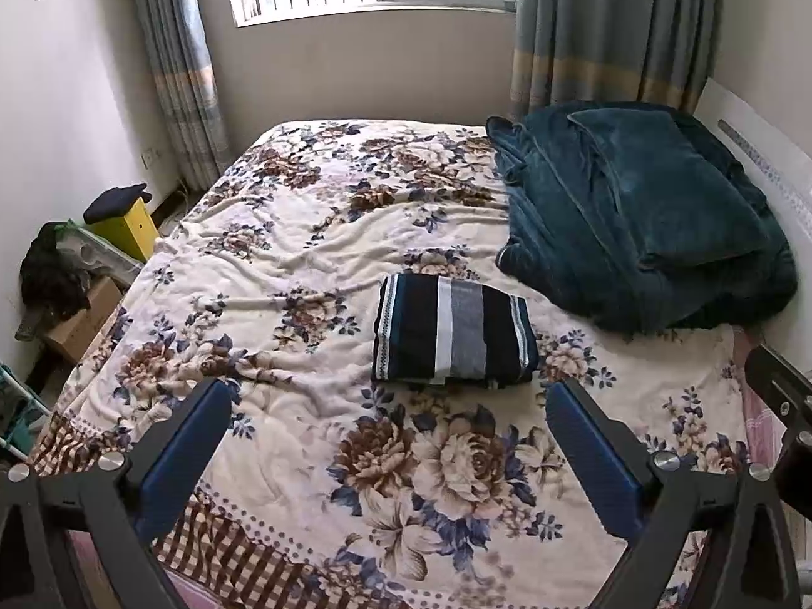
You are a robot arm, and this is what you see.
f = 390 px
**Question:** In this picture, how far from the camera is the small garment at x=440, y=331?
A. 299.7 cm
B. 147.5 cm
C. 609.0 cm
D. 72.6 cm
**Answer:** D. 72.6 cm

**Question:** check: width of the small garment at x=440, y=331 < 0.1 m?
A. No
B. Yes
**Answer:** A. No

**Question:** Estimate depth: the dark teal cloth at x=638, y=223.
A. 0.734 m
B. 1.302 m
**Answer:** A. 0.734 m

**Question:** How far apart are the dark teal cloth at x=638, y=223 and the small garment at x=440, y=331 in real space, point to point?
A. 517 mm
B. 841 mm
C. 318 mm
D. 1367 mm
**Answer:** A. 517 mm

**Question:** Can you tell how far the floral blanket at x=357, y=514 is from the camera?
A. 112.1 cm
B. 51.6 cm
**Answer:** B. 51.6 cm

